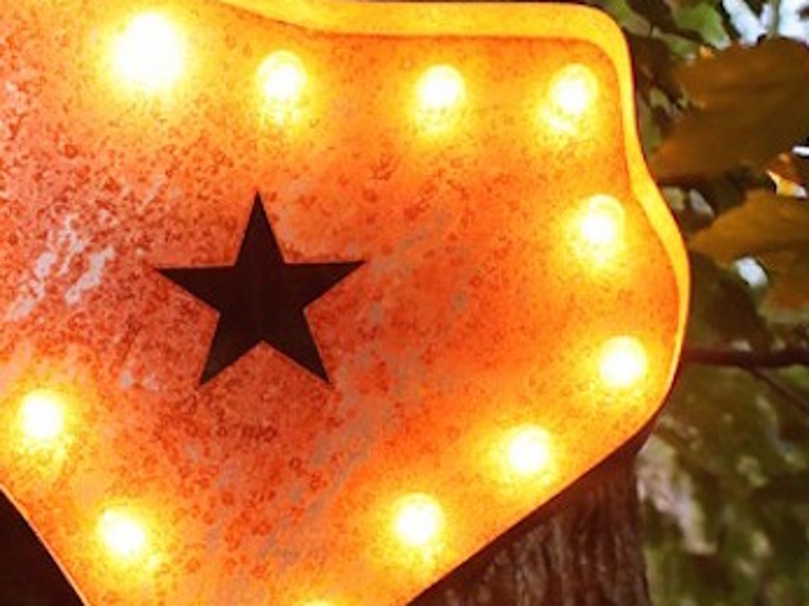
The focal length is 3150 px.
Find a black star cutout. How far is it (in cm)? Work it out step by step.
Position in the image: (259, 299)
Edge pixels: (157, 269), (304, 308)
Span in the image = √((304 − 157)² + (308 − 269)²) = 152 px
Real span ≈ 7.4 cm
Distance = focal length × real span / span in the image = 3150 × 7.4 / 152 = 153.4 cm
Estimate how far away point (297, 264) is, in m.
1.532
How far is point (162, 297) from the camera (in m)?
1.536
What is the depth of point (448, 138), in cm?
154.5
